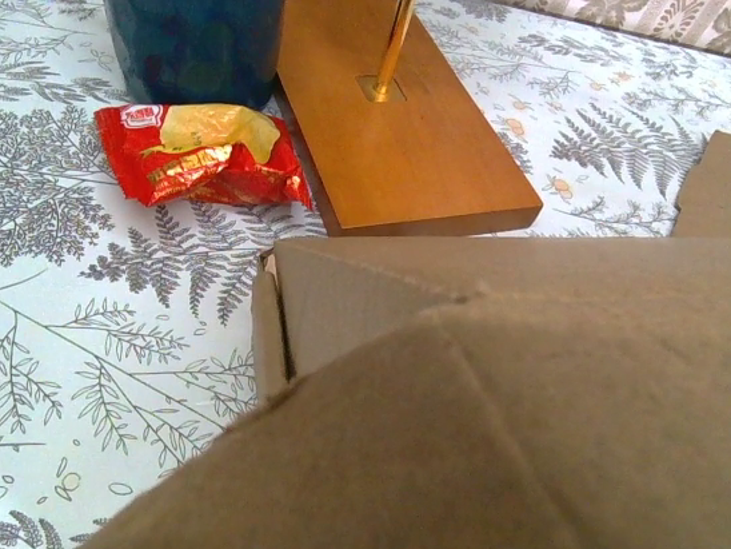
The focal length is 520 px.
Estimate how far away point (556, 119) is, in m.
0.370
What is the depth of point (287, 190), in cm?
23.8
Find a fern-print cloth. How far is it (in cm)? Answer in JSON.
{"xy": [90, 353], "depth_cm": 20.4}
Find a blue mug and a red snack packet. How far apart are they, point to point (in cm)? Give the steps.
Blue mug: at (187, 52), depth ~ 24.3 cm
Red snack packet: at (228, 154), depth ~ 23.3 cm
Gap in the image plane ~ 5.6 cm
Depth gap = 24.3 - 23.3 = 1.0 cm
Distance = sqrt(gap in the image plane**2 + depth gap**2) = sqrt(5.6**2 + 1.0**2) = 5.7 cm
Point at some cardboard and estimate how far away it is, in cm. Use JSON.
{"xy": [730, 199], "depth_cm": 33.8}
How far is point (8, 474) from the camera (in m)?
0.175
